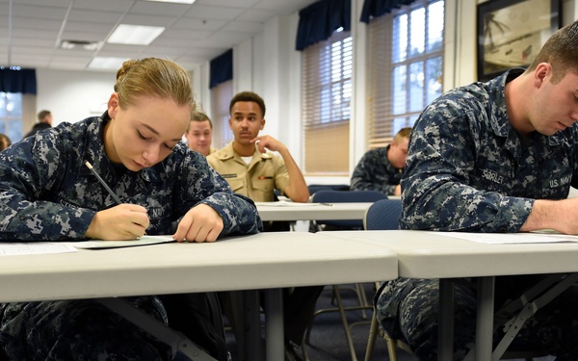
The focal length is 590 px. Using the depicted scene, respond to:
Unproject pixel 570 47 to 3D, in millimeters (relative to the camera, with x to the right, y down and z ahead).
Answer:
(648, -306, 1348)

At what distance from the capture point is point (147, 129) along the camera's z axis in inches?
50.0

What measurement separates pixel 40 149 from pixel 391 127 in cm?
464

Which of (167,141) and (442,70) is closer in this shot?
(167,141)

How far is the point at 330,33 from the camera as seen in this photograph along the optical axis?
6.32 m

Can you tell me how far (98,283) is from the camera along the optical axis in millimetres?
767

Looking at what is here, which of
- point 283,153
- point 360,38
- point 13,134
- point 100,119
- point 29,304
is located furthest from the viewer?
point 13,134

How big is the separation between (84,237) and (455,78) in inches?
154

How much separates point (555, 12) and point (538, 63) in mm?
2441

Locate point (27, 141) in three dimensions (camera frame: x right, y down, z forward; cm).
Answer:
(-57, -8, 127)

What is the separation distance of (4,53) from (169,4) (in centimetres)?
393

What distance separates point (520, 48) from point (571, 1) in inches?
16.4

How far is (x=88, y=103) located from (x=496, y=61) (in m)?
8.57

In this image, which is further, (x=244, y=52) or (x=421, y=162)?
(x=244, y=52)

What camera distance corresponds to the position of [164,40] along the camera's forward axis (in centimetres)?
820

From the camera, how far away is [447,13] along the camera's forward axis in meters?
4.64

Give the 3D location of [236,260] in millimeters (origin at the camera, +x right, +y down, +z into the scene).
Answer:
(-74, 113, 825)

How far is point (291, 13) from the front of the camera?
7191 mm

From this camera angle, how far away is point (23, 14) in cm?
672

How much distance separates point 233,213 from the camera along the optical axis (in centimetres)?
121

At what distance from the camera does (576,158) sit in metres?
1.59

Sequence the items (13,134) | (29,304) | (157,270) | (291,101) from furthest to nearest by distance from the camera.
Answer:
(13,134), (291,101), (29,304), (157,270)

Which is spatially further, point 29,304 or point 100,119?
point 100,119
